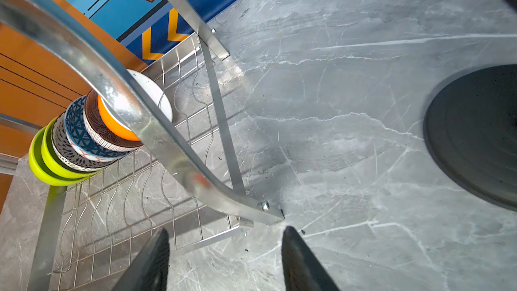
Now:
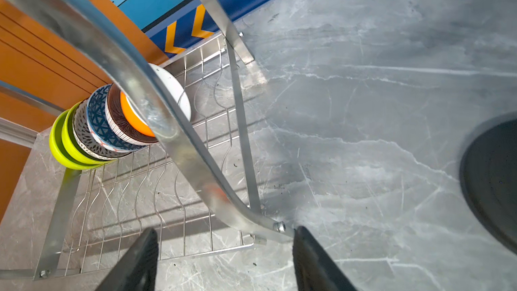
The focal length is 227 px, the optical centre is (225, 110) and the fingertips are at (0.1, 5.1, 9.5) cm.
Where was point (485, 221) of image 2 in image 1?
[449, 171]
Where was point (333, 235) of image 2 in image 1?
[317, 209]
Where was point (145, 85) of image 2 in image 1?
[108, 71]
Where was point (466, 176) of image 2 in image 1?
[429, 134]
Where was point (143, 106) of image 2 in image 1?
[109, 93]
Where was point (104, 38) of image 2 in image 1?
[58, 25]
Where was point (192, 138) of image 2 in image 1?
[163, 123]
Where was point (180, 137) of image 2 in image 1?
[149, 120]
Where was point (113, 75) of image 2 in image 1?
[74, 65]
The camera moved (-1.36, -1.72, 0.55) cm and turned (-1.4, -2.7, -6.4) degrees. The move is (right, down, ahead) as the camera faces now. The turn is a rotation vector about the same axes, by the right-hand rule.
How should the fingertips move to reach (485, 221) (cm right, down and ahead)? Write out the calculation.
Match in image 1: (449, 171)
Lens distortion: small, but non-square pixels can throw off triangulation
Estimated depth ≈ 18.3 cm
Right of the camera ≈ 21.1 cm
Down from the camera ≈ 8.4 cm
Offset = (right, down, depth) − fingertips = (21.1, 8.4, 18.3) − (0.1, 5.1, 9.5) = (21.0, 3.3, 8.8) cm
Between the fingers? no
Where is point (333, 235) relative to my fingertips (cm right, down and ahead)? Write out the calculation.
Match in image 1: (317, 209)
Lens distortion: small
Corrected for the turn = (317, 209) rotated by (1.4, 2.7, 6.4) degrees = (317, 215)
Disparity in y = 215 − 235 = -20 px
Pixels from centre = 215 − 110 = 105 px
Depth = (focal length × move down − pixels from centre × move ahead) ÷ disparity = (227 × (-1.72) − 105 × 0.55) ÷ (-20) = (-390.44 − 57.75) ÷ (-20) = -448.19 ÷ (-20) = 22.4 cm
Right of the camera ≈ 10.7 cm
Down from the camera ≈ 11.6 cm
Offset = (right, down, depth) − fingertips = (10.7, 11.6, 22.4) − (0.1, 5.1, 9.5) = (10.6, 6.5, 12.9) cm
Between the fingers? no
